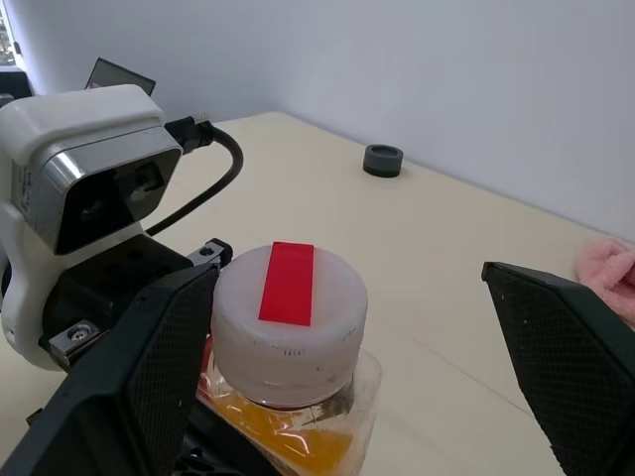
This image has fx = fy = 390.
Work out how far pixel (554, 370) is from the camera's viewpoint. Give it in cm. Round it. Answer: 7 cm
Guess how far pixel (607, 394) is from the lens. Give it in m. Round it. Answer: 0.06 m
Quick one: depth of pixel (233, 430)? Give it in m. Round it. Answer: 0.11 m
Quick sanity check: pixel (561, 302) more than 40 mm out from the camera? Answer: Yes
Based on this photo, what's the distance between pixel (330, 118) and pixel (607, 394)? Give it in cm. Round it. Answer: 73 cm
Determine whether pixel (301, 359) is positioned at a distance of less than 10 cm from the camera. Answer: Yes
